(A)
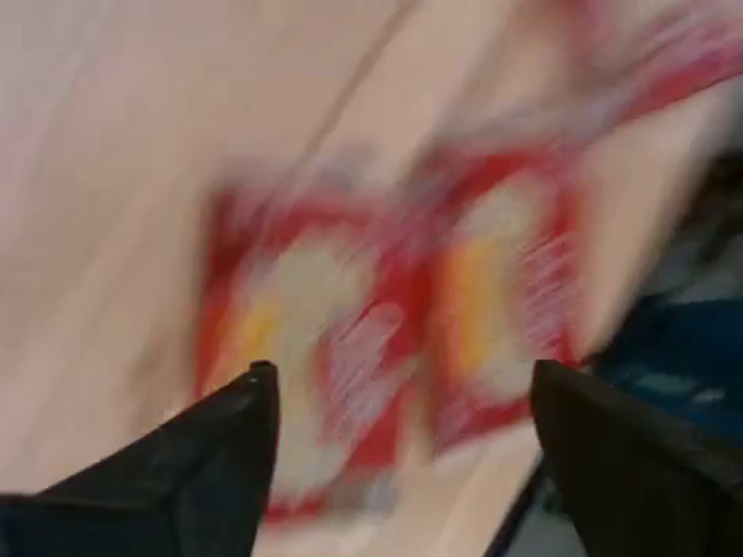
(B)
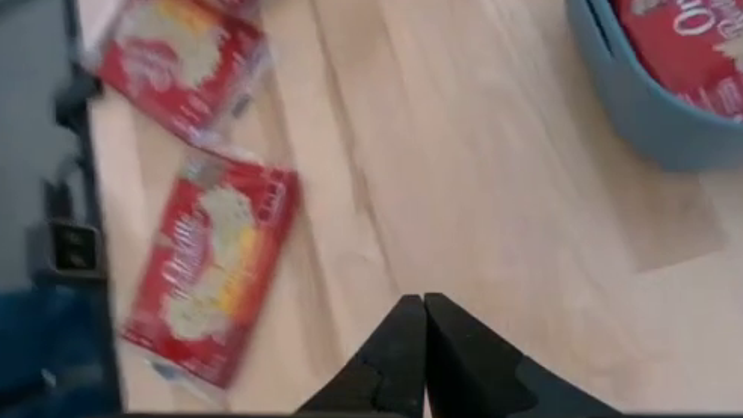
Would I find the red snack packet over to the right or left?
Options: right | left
left
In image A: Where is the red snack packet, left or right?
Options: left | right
right
